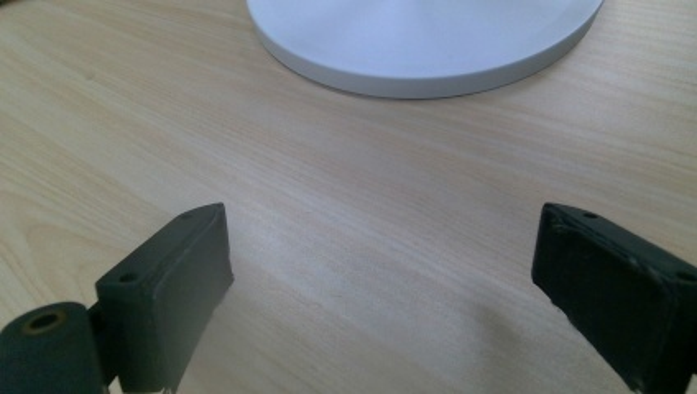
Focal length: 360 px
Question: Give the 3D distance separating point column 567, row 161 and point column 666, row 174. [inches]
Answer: Best guess: 1.4 inches.

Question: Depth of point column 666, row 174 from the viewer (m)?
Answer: Somewhere near 0.138 metres.

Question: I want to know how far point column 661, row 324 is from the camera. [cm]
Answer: The depth is 6.0 centimetres.

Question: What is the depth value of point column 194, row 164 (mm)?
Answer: Point column 194, row 164 sits about 166 millimetres away.

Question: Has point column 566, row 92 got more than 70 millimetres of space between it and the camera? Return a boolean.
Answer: true

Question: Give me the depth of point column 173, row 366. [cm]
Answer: Depth: 6.7 centimetres.

